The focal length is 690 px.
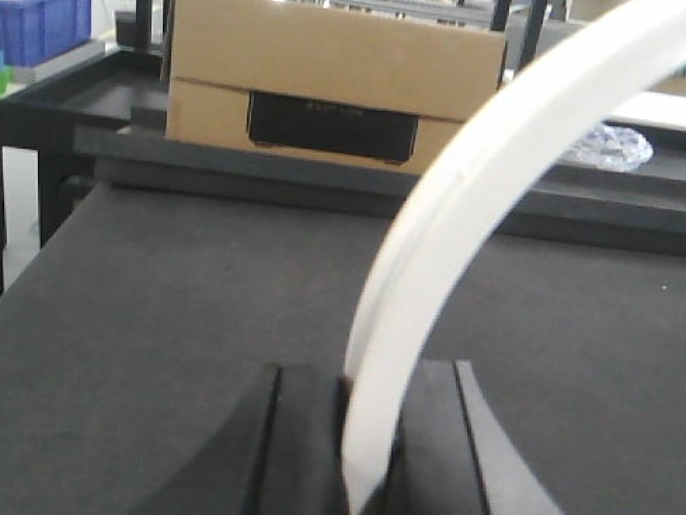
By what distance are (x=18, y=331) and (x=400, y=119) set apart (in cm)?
56.1

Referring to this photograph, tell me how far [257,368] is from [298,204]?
0.39m

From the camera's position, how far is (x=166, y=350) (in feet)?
2.20

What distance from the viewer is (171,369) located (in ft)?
2.12

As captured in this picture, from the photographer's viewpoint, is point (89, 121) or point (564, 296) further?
point (89, 121)

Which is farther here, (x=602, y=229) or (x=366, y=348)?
(x=602, y=229)

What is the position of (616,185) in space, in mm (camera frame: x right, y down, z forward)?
(501, -131, 1267)

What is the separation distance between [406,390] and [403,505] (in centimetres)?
1.8

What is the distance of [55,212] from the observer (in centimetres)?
144.1

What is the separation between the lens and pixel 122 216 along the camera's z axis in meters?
0.91

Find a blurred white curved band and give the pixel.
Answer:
[481, 174]

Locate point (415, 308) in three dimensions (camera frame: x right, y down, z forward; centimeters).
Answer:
(0.9, 0.6, 8.8)

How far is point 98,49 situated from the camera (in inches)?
69.65

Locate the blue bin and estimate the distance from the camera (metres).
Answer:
[11, 9], 1.387 metres

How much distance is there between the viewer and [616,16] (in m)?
0.09

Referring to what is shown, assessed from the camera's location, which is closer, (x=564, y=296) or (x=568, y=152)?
(x=564, y=296)

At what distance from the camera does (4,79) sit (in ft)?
4.39

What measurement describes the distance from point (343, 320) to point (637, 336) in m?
0.36

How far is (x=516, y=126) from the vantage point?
0.09 m
